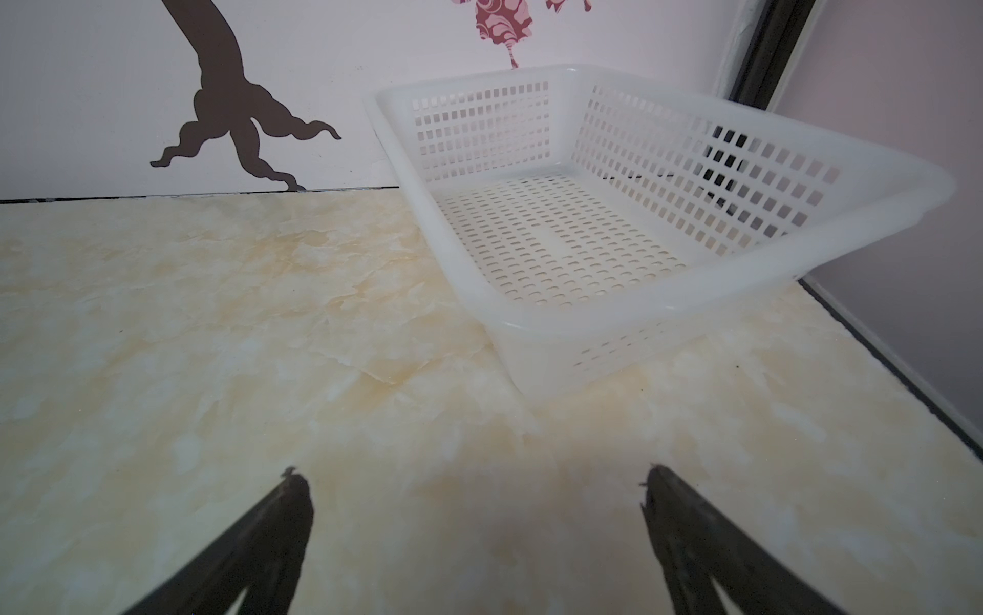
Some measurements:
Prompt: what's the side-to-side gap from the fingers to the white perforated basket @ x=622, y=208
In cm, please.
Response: Right 14.8 cm.

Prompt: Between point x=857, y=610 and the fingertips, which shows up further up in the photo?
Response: The fingertips.

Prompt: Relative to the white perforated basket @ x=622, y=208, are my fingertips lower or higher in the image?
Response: Lower.

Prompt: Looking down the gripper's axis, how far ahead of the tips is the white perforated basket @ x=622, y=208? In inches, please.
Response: 12.0 in.

